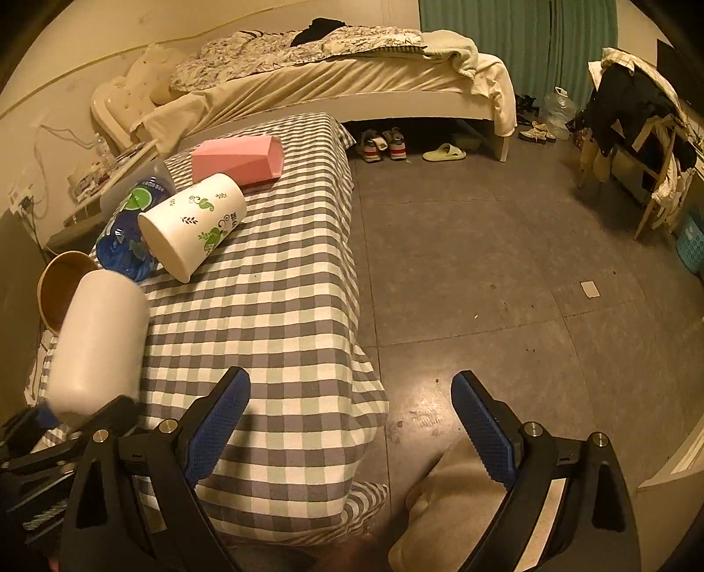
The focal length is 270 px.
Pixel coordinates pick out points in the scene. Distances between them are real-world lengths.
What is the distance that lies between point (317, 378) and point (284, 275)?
0.265 feet

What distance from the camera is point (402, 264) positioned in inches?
33.80

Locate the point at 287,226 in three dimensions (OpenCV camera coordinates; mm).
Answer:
(-54, -59, 221)

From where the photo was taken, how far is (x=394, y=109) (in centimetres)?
101.4

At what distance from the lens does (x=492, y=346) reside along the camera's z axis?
66.2 cm

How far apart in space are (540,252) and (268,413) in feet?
3.418

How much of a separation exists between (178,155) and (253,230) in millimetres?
418

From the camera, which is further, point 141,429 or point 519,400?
point 519,400

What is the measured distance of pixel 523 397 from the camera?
1.862ft

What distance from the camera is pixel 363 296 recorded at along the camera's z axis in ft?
2.649

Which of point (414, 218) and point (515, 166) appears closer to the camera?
point (414, 218)

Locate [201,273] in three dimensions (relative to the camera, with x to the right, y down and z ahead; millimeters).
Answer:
(-126, -19, 204)

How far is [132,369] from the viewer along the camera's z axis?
126 millimetres

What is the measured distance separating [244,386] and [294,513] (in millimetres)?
71

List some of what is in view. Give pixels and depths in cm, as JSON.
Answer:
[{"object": "white patterned cup", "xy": [193, 222], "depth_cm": 17.2}, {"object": "bed", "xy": [334, 84], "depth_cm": 92.3}, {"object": "pink box", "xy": [239, 161], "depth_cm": 23.8}]

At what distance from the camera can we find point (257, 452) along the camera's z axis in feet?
0.395

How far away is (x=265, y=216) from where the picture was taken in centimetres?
23.6

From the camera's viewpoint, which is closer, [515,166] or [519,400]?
[519,400]
